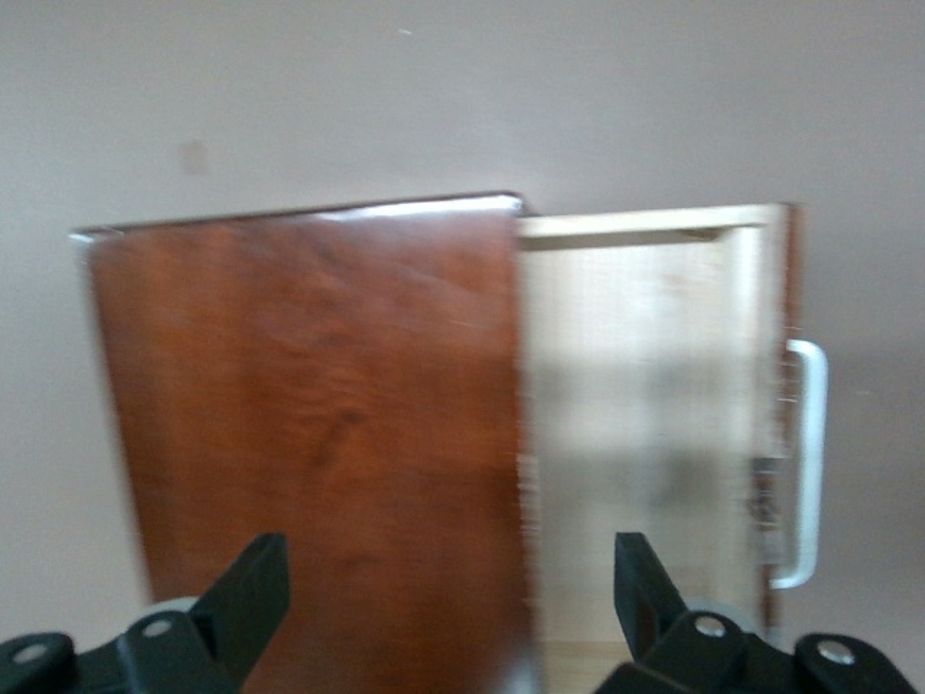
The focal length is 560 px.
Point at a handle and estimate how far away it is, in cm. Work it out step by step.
Location: (814, 365)
Opposite edges: (793, 585), (809, 343)
Span in the image = sqrt((809 - 793)**2 + (585 - 343)**2) = 243 px
Physical span ~ 22.1 cm
Depth = focal length * physical span / span in the image = 560 * 22.1 / 243 = 50.9 cm
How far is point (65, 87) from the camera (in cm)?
52.9
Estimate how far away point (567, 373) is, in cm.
37.9
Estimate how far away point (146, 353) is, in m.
0.333
